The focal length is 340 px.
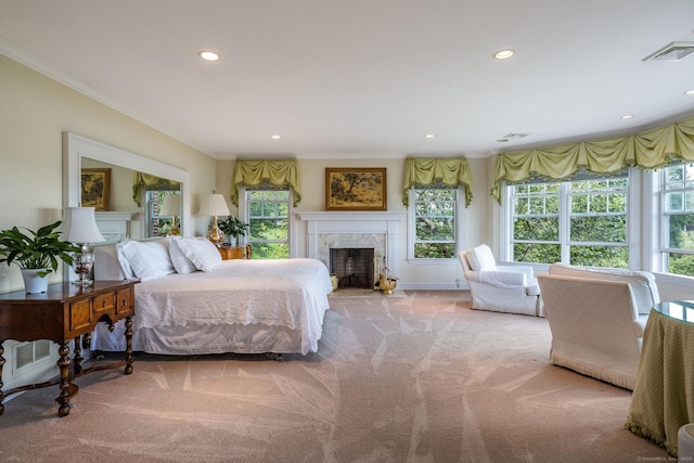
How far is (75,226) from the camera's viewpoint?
2512 mm

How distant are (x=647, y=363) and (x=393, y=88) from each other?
272cm

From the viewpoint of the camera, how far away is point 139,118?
153 inches

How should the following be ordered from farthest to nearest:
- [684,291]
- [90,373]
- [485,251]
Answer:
1. [485,251]
2. [684,291]
3. [90,373]

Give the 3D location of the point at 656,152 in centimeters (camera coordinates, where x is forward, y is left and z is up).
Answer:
(412, -374, 96)

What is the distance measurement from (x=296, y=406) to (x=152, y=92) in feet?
10.0

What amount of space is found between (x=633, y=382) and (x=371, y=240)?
418 centimetres

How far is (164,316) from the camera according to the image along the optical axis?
9.62ft

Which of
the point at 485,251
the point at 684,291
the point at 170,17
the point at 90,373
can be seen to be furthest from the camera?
the point at 485,251

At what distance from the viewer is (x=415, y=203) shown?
630 centimetres

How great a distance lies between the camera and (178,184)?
4.76 metres

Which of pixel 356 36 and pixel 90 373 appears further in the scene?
pixel 90 373

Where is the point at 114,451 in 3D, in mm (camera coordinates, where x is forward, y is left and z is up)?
(1819, 1241, -1174)

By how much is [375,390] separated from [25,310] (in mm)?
2302

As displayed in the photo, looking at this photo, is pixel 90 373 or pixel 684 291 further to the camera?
pixel 684 291

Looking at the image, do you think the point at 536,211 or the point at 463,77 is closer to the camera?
the point at 463,77

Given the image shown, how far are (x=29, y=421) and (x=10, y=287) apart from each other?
0.96 metres

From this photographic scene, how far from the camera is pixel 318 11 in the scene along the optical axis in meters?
2.00

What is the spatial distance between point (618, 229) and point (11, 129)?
6748mm

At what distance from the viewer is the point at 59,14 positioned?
204 cm

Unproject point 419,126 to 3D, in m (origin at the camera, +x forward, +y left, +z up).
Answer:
(4.39, -0.93, 1.35)

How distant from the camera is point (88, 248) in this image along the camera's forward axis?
3.09 m

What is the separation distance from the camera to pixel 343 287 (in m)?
6.37
